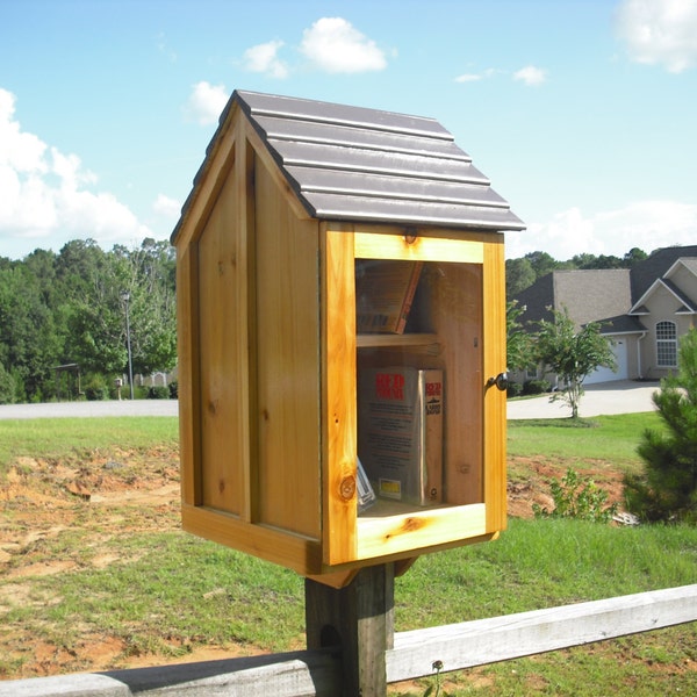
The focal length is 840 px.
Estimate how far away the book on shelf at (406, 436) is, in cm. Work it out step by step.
Endpoints: (402, 367), (402, 502)
Real size ≈ 36.1 cm
Apparent size = 502 - 367 = 135 px
Depth = focal length × real size / apparent size = 840 × 36.1 / 135 = 224.6 cm
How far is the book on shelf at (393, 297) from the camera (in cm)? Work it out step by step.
Endpoints: (389, 260), (389, 334)
Real size ≈ 19.5 cm
Apparent size = 334 - 260 = 74 px
Depth = focal length × real size / apparent size = 840 × 19.5 / 74 = 221.4 cm
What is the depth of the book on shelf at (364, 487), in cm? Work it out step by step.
Endpoints: (358, 457), (360, 511)
Real size ≈ 14.2 cm
Apparent size = √((360 - 358)² + (511 - 457)²) = 54 px
Depth = focal length × real size / apparent size = 840 × 14.2 / 54 = 220.9 cm
